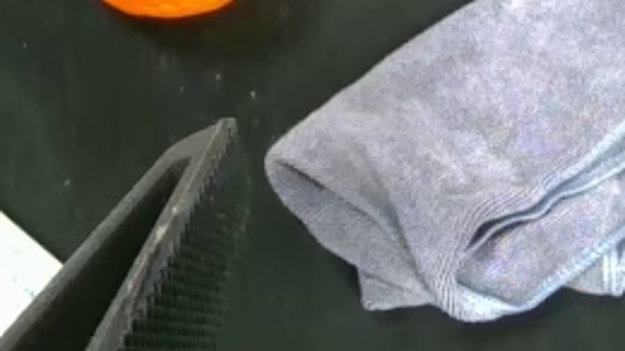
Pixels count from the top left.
The spot at [66, 231] lies at roughly 26 centimeters from the camera.
The camera's distance to the grey towel @ [510, 126] comes out to 27 centimeters.
From the spot at [191, 186] to the grey towel @ [510, 126] it is 19 centimeters.
